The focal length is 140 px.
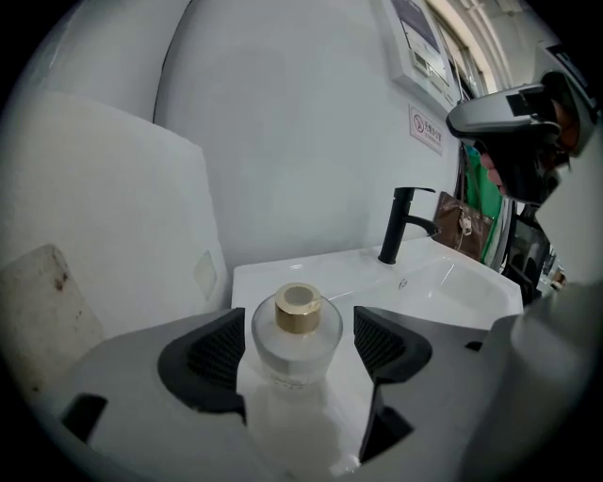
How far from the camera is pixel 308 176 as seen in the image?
28.2cm

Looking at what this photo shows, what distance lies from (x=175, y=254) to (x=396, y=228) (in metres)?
0.378

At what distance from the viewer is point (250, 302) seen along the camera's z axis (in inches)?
7.60

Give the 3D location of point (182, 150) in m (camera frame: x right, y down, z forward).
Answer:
(-0.143, -0.108, 0.122)

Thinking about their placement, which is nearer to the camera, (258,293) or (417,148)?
(258,293)

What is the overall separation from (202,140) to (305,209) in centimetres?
24.5

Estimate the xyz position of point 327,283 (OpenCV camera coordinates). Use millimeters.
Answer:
(43, 75, 236)

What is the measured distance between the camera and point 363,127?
276 mm

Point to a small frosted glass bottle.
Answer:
[297, 344]

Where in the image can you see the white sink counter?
(330, 274)

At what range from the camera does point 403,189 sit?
25.4 cm

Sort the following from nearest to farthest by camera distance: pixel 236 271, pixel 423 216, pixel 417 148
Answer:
pixel 236 271, pixel 417 148, pixel 423 216

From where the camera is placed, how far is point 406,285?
285 millimetres

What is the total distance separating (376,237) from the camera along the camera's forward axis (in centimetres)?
40.8

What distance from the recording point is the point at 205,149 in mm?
201

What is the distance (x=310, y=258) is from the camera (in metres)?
0.305

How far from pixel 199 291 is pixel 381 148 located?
0.478 metres

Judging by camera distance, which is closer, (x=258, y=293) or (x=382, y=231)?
(x=258, y=293)

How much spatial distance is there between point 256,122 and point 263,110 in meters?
0.029
